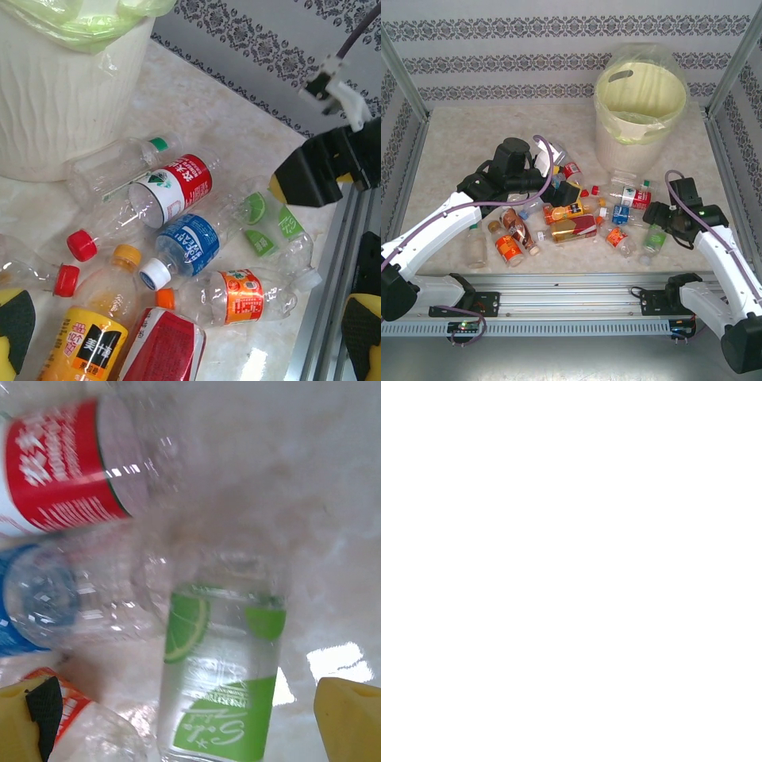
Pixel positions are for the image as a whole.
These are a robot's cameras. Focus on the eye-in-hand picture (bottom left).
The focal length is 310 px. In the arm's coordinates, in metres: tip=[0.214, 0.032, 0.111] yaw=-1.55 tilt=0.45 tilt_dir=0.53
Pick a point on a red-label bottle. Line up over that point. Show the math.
Red-label bottle: at (52, 469)
Going straight down, the gripper lands at: (209, 650)
Offset right in the picture ≈ -0.071 m
Offset up in the picture ≈ 0.081 m
Picture right, in the arm's axes = (cos(yaw), sin(yaw)) = (cos(-1.55), sin(-1.55)) = (0.021, -1.000)
Picture up, in the arm's axes = (-sin(yaw), cos(yaw)) = (1.000, 0.021)
Move = offset right · picture right + offset up · picture up = -0.071 · (0.021, -1.000) + 0.081 · (1.000, 0.021) = (0.080, 0.073) m
New position = tip + move = (0.214, 0.032) + (0.080, 0.073) = (0.294, 0.105) m
Distance to move = √(0.080² + 0.073²) = 0.108 m
Lined up before the move (within 0.02 m)? 0.108 ≥ 0.02, so no
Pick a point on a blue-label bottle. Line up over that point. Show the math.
Blue-label bottle: at (4, 611)
Going straight down, the gripper lands at: (209, 650)
Offset right in the picture ≈ -0.100 m
Offset up in the picture ≈ 0.014 m
Picture right, in the arm's axes = (cos(yaw), sin(yaw)) = (cos(-1.55), sin(-1.55)) = (0.021, -1.000)
Picture up, in the arm's axes = (-sin(yaw), cos(yaw)) = (1.000, 0.021)
Move = offset right · picture right + offset up · picture up = -0.100 · (0.021, -1.000) + 0.014 · (1.000, 0.021) = (0.012, 0.100) m
New position = tip + move = (0.214, 0.032) + (0.012, 0.100) = (0.226, 0.132) m
Distance to move = √(0.012² + 0.100²) = 0.101 m
Lined up before the move (within 0.02 m)? 0.101 ≥ 0.02, so no
